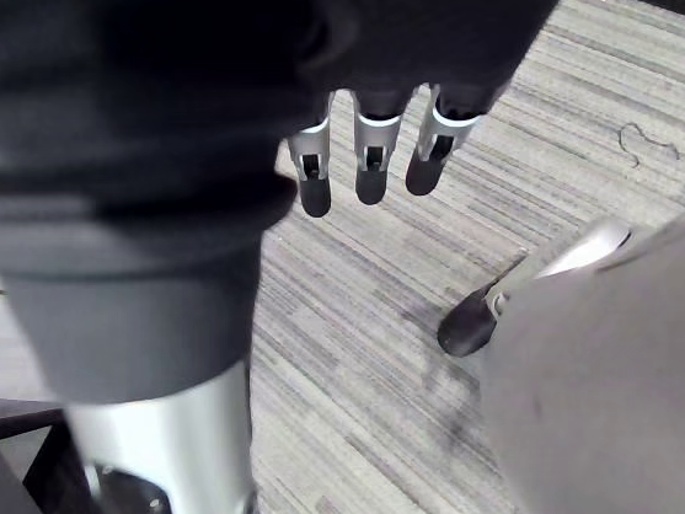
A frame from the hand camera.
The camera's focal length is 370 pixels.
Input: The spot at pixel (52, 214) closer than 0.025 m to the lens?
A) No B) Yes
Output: A) No
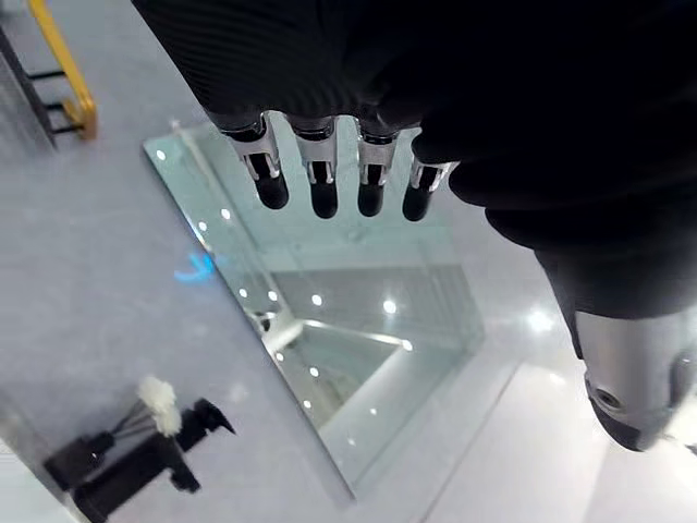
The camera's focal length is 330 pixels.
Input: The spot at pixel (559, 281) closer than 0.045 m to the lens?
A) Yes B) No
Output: B) No
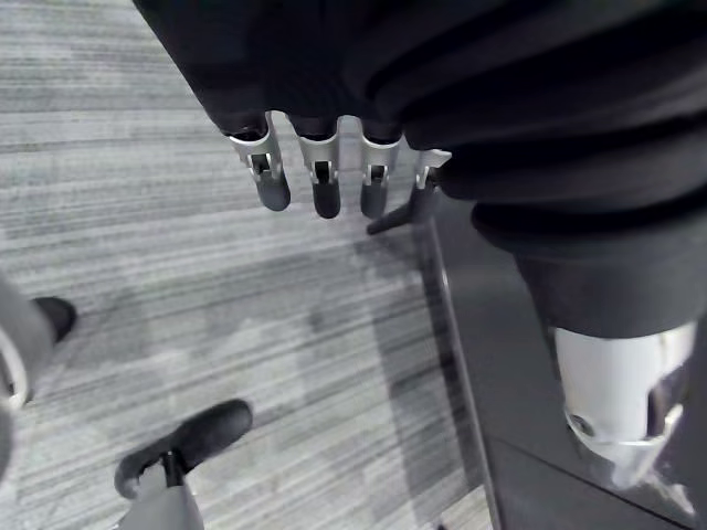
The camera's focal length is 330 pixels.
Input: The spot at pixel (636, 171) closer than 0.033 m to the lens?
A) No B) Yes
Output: A) No
